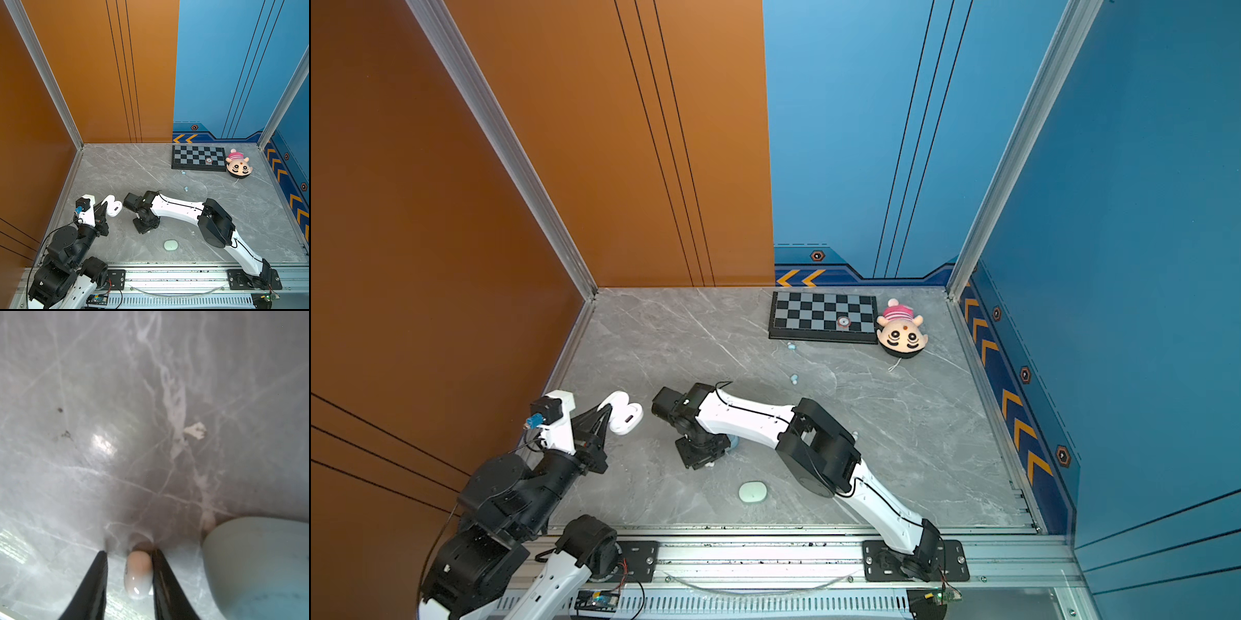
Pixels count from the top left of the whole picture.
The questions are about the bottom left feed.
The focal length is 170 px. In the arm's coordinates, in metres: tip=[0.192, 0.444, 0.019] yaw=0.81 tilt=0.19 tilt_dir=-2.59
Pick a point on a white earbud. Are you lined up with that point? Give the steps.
White earbud: pixel (137, 575)
Spot straight below the gripper: (127, 559)
Error right in the image: about 0.007 m
Error up in the image: about 0.000 m
Image right, in the arm's axes = (cos(yaw), sin(yaw)) = (cos(0.81), sin(0.81)) = (0.689, 0.724)
Image up, in the arm's axes = (-sin(yaw), cos(yaw)) = (-0.724, 0.689)
Move = error right * image right + error up * image up = 0.007 * (0.689, 0.724) + 0.000 * (-0.724, 0.689) = (0.005, 0.005) m
Goal = tip + move = (0.192, 0.444) + (0.005, 0.005) = (0.197, 0.449) m
Distance to move = sqrt(0.005^2 + 0.005^2) = 0.007 m
Lined up (within 0.02 m)? 0.007 < 0.02, so yes
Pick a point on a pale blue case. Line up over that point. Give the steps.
Pale blue case: pixel (288, 565)
Spot straight below the gripper: (127, 559)
Error right in the image: about 0.056 m
Error up in the image: about 0.034 m (measured parallel to the ground, though from here the point appears below the landing spot)
Image right, in the arm's axes = (cos(yaw), sin(yaw)) = (cos(0.81), sin(0.81)) = (0.689, 0.724)
Image up, in the arm's axes = (-sin(yaw), cos(yaw)) = (-0.724, 0.689)
Move = error right * image right + error up * image up = 0.056 * (0.689, 0.724) + 0.034 * (-0.724, 0.689) = (0.014, 0.064) m
Goal = tip + move = (0.192, 0.444) + (0.014, 0.064) = (0.206, 0.508) m
Distance to move = sqrt(0.014^2 + 0.064^2) = 0.066 m
Lined up before the move (within 0.02 m)? 0.066 >= 0.02, so no
